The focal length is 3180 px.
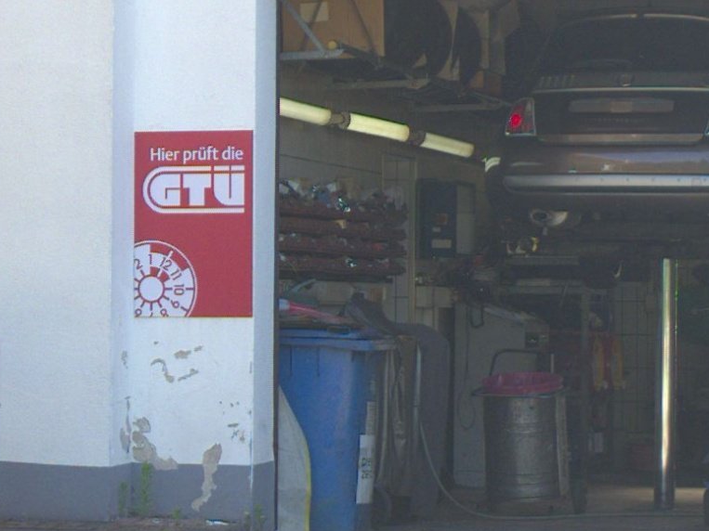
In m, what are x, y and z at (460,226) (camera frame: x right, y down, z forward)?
(0.67, -0.25, 20.23)

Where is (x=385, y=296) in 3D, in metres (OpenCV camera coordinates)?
(0.17, 0.18, 18.38)

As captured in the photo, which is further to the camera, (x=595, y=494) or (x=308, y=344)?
(x=595, y=494)

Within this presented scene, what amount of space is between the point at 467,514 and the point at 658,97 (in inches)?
104

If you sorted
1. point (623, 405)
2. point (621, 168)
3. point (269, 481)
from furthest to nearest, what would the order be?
point (623, 405) → point (621, 168) → point (269, 481)

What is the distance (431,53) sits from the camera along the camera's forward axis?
17.1m

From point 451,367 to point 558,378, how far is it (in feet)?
4.31

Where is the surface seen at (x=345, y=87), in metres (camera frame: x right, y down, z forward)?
(-0.05, -0.99, 17.78)

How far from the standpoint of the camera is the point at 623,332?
22041mm

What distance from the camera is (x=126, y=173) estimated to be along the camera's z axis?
50.2 feet

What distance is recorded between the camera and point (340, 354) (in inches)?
633

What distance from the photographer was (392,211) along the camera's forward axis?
18333mm

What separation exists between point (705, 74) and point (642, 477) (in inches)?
213

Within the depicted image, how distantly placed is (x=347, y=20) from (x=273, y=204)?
5.95 feet

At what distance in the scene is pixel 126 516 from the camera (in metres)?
15.2

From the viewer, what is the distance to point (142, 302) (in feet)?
50.2

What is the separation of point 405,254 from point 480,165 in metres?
2.74

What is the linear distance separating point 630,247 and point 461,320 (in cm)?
123

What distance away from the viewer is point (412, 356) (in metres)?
16.3

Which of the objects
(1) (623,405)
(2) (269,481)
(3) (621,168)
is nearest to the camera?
(2) (269,481)

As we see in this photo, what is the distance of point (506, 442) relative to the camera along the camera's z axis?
820 inches

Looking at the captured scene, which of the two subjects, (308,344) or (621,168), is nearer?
(308,344)
